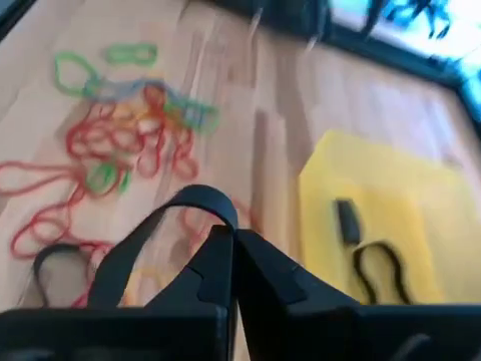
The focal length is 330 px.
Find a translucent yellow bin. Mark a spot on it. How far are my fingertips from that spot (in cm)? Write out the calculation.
Where the fingertips would meet: at (237, 236), depth ≈ 10.9 cm
Translucent yellow bin: at (410, 194), depth ≈ 41.1 cm
Ahead = object depth - fingertip depth = 41.1 - 10.9 = 30.2 cm
Right of the fingertips ≈ 25.0 cm
Down from the fingertips ≈ -0.2 cm
Distance = √(ahead² + right² + down²) = √(30.2² + 25.0² + (-0.2)²) = 39.2 cm
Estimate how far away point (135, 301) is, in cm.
26.0
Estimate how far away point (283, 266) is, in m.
0.074
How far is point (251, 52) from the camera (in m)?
0.504
